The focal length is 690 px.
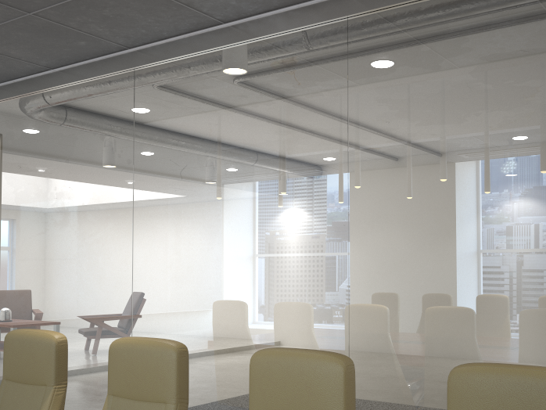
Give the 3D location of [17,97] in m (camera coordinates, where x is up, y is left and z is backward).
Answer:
(1.01, 2.41, -6.69)

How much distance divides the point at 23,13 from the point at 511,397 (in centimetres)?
431

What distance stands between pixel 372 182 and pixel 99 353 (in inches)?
112

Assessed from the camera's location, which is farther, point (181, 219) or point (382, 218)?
point (181, 219)

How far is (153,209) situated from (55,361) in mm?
2301

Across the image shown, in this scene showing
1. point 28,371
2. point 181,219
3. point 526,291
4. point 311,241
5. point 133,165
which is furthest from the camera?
point 133,165

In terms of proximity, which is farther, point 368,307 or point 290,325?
point 290,325

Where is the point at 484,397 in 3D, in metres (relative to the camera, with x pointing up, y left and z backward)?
(-0.58, -0.64, -2.06)

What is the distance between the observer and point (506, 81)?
3.91m

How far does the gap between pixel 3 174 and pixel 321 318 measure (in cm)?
379

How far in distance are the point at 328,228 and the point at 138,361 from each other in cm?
191

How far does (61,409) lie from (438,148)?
252 cm

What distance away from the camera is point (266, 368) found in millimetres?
2549

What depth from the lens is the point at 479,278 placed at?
3903 mm

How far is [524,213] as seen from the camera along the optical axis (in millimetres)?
3785

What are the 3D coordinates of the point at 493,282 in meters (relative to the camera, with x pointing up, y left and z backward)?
(-0.44, -1.24, -3.85)

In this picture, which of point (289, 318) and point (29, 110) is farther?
point (29, 110)

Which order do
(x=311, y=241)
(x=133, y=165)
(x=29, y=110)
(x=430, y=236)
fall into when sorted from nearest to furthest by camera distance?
(x=430, y=236) < (x=311, y=241) < (x=133, y=165) < (x=29, y=110)

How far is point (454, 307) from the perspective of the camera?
3971mm

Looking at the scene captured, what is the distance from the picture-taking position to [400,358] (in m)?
4.15

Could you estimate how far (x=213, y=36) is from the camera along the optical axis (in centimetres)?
523

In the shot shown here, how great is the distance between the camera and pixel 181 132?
5.38 metres

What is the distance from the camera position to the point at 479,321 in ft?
12.7
